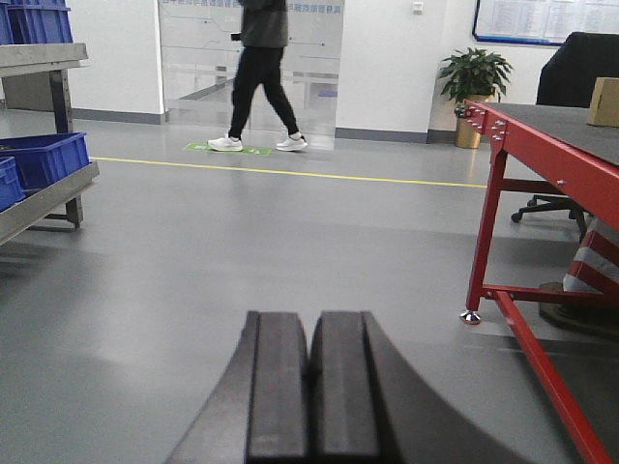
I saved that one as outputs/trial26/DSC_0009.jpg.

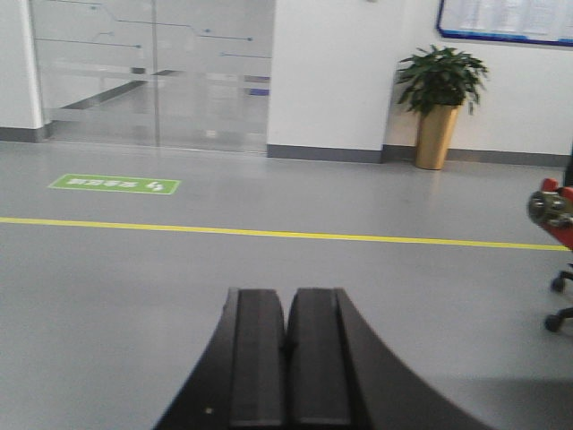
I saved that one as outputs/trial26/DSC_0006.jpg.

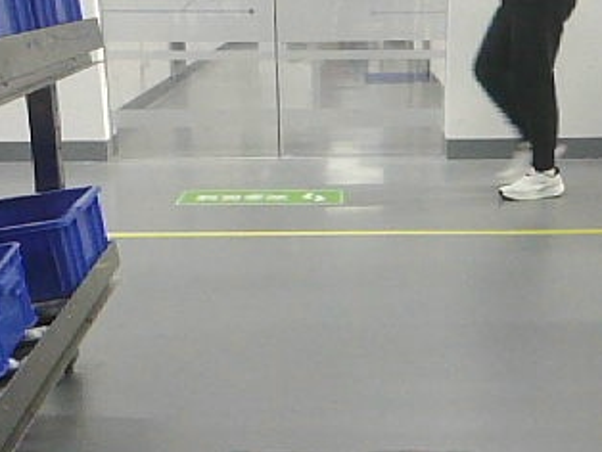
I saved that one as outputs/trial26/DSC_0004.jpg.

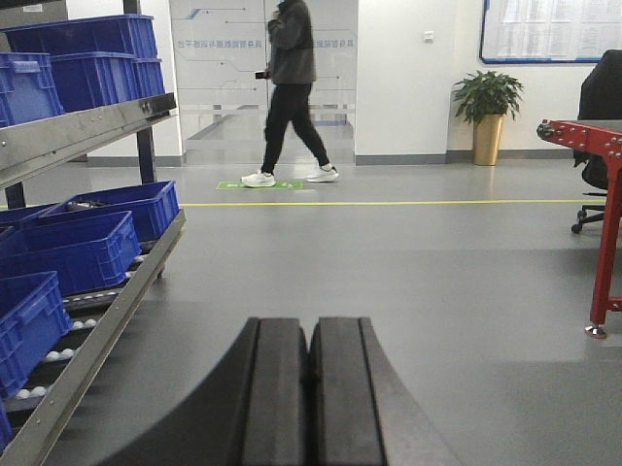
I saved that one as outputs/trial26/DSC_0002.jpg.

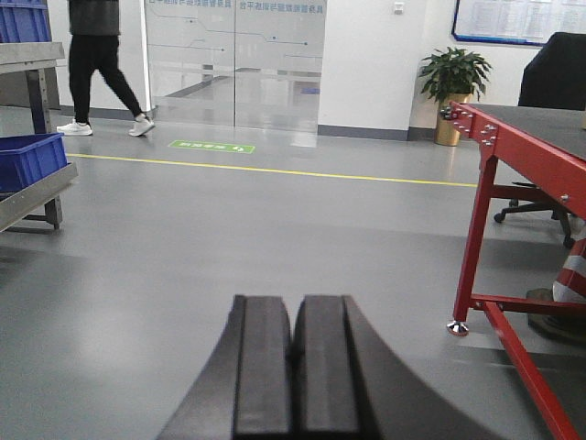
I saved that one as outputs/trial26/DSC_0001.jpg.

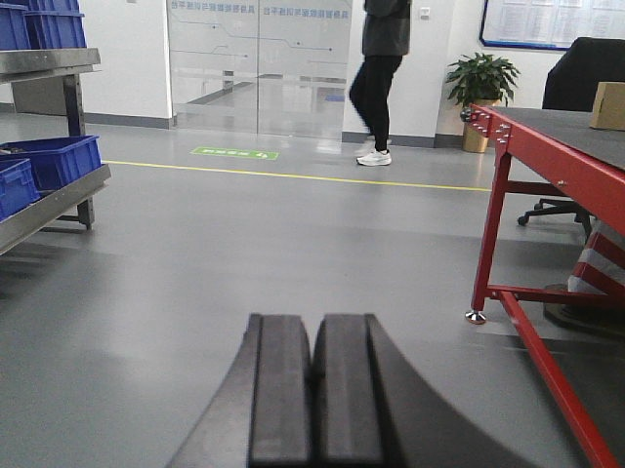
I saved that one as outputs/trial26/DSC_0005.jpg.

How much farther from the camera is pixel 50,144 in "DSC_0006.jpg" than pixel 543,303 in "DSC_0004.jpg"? 2.0 ft.
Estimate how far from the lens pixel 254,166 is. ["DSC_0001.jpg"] 11.4 ft.
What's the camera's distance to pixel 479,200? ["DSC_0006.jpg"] 9.7 ft.
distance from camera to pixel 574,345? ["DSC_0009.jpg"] 5.5 ft.
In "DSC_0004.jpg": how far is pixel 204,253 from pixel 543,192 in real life 5.2 ft.
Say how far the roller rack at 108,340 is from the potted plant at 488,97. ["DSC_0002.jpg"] 14.2 ft.
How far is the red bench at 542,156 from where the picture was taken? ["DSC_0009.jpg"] 4.3 ft.
